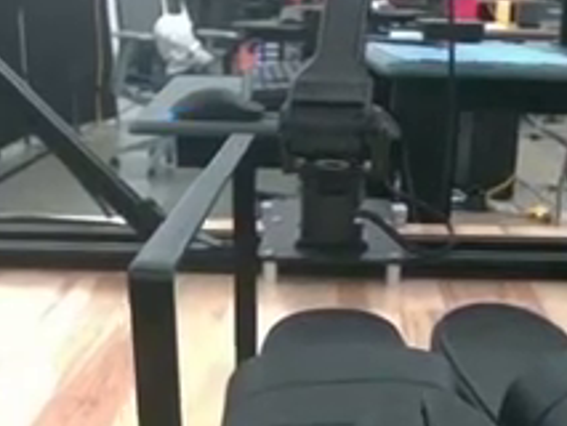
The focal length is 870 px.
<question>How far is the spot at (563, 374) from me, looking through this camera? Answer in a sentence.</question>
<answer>The z-distance from the camera to the spot at (563, 374) is 32.7cm.</answer>
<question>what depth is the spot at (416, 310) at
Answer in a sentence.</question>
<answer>Relative to the camera, the spot at (416, 310) sits at a depth of 67.4cm.</answer>
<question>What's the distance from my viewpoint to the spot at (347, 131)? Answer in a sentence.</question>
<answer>Looking through the camera, the spot at (347, 131) is about 71.4cm away.</answer>
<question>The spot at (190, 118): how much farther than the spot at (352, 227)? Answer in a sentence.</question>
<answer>The spot at (190, 118) is more remote from the camera than the spot at (352, 227) by 34.4cm.</answer>
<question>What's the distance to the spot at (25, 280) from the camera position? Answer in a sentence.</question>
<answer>Along the camera's viewing axis, the spot at (25, 280) is 73.8cm out.</answer>
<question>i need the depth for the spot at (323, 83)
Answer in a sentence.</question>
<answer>The estimated depth of the spot at (323, 83) from the camera is 72.5cm.</answer>
